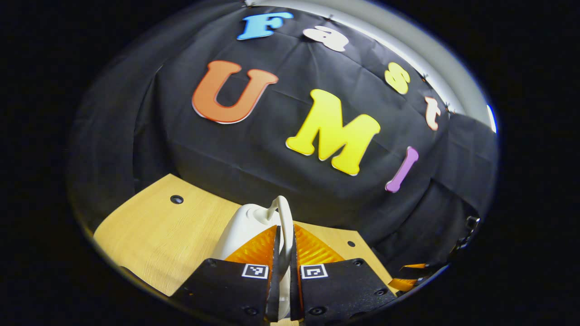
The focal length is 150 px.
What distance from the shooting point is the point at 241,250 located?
0.271 feet

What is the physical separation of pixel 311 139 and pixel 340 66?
0.38 m

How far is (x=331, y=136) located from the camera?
1.688 ft

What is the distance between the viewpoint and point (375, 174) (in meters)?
0.60

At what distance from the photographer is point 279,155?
518mm

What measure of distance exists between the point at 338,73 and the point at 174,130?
708 mm

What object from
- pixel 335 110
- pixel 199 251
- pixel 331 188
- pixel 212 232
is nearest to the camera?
pixel 199 251

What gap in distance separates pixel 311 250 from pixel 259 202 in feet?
1.72

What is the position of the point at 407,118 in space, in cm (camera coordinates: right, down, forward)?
(62.5, -27.6, 53.4)

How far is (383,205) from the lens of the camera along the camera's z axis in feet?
2.23

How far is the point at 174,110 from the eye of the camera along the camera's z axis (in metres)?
0.40

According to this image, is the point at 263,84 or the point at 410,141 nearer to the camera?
the point at 263,84

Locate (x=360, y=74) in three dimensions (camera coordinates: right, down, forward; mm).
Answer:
(306, -439, 442)

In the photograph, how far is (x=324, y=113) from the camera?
483mm

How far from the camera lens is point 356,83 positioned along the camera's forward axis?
45.4 centimetres

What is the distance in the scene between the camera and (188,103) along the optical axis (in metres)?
0.41

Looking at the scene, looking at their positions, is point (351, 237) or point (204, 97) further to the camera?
point (351, 237)

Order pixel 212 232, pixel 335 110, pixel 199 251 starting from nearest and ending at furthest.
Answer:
pixel 199 251
pixel 212 232
pixel 335 110

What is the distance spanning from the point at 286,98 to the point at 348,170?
1.333 feet

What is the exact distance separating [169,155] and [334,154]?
27.64 inches

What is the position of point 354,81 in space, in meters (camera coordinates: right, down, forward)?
(0.267, -0.388, 0.451)

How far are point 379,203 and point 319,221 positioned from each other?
363mm

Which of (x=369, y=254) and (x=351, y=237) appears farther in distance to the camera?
(x=351, y=237)
